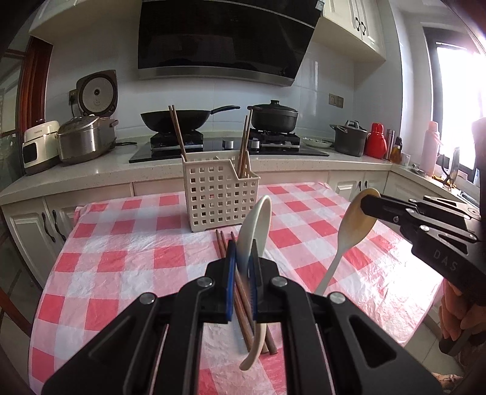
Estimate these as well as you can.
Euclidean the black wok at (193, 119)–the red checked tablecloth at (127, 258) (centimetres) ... 56.4
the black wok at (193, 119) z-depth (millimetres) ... 664
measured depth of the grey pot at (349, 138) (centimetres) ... 86.8
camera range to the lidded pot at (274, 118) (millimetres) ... 773
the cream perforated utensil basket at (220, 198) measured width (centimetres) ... 14.6
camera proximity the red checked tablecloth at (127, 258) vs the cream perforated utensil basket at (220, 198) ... red checked tablecloth
